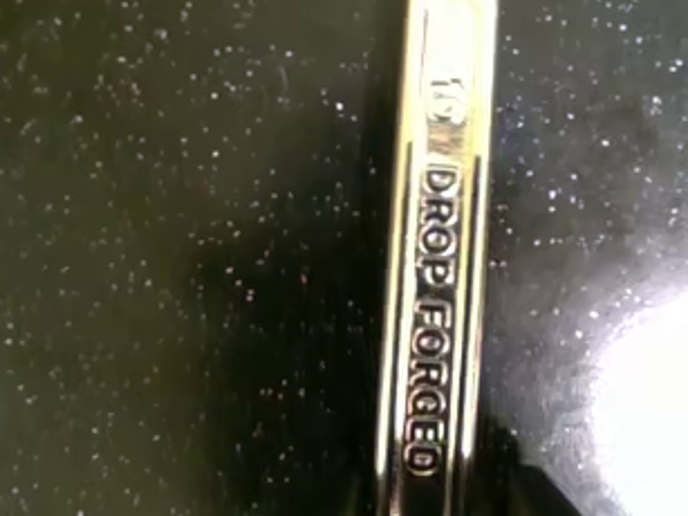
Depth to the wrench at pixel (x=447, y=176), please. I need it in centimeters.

8.9 centimetres

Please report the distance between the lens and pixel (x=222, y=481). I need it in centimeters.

9.8 centimetres

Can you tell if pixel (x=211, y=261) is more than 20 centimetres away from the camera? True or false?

false

